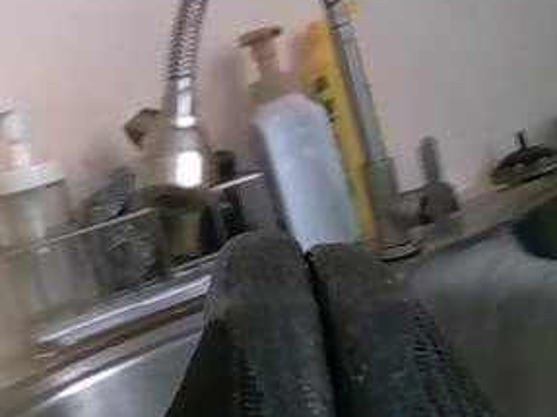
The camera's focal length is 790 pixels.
- closer one? the spot at (336,276) / the spot at (340,220)
= spot at (336,276)
- how far is it the spot at (523,352) to the spot at (33,187)
Use centimeters. Just the number.
= 33.0
- Which object, the spot at (523,352) or the spot at (123,202), has more distance to the camera?
= spot at (123,202)
- I need to know if the spot at (43,400) is closer than 100 centimeters to the camera. Return a boolean.
= True
